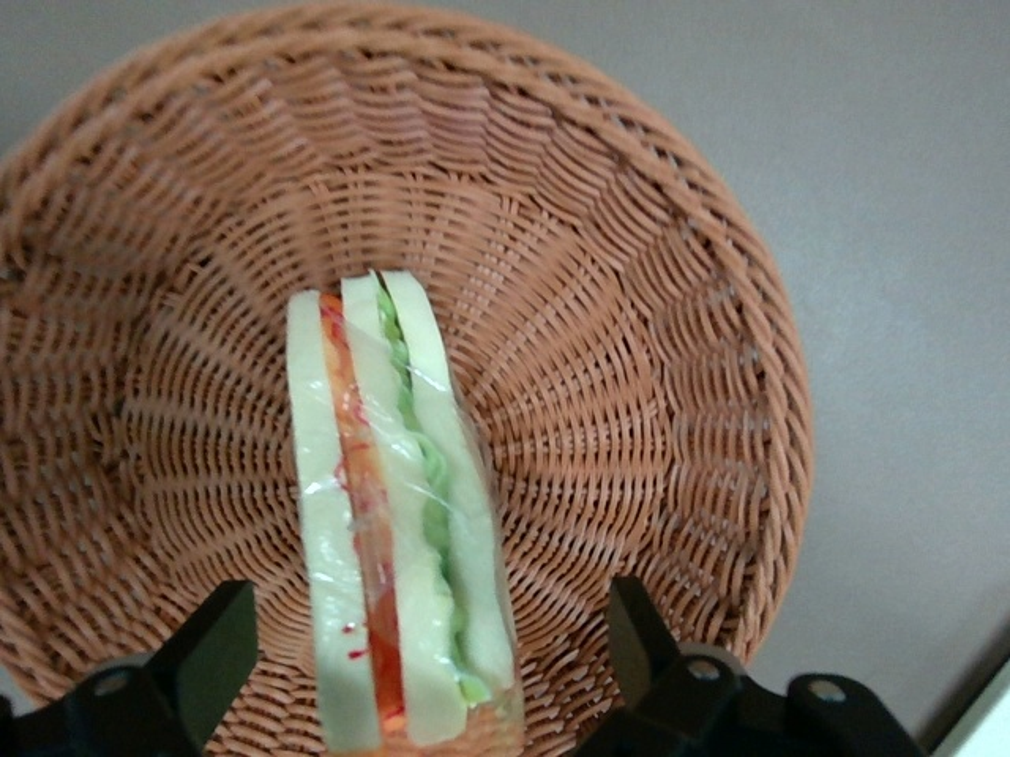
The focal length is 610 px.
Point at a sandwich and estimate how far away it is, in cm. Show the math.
Position in the image: (412, 615)
Opposite edges: (300, 520), (492, 502)
Size in the image = sqrt((492 - 300)**2 + (520 - 502)**2) = 193 px
Real size ~ 5.2 cm
Depth = focal length * real size / size in the image = 610 * 5.2 / 193 = 16.4 cm
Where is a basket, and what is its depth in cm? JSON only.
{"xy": [264, 156], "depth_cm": 21.0}
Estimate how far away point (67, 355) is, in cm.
21.8
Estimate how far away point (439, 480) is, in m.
0.17
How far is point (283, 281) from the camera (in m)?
0.23
